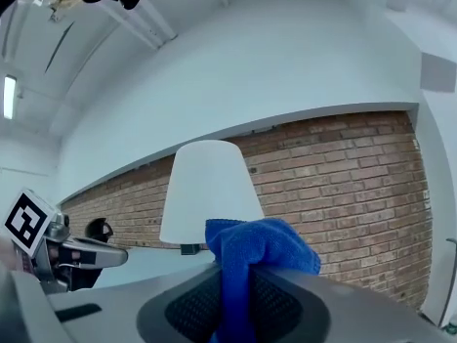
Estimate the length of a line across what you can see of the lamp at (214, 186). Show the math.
Physical size: about 15.9 cm
Edges: (165, 204), (248, 174)
Size in the image = sqrt((248 - 165)^2 + (204 - 174)^2) = 88 px
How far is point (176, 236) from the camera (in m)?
0.21
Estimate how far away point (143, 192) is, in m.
1.13
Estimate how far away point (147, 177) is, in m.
1.12
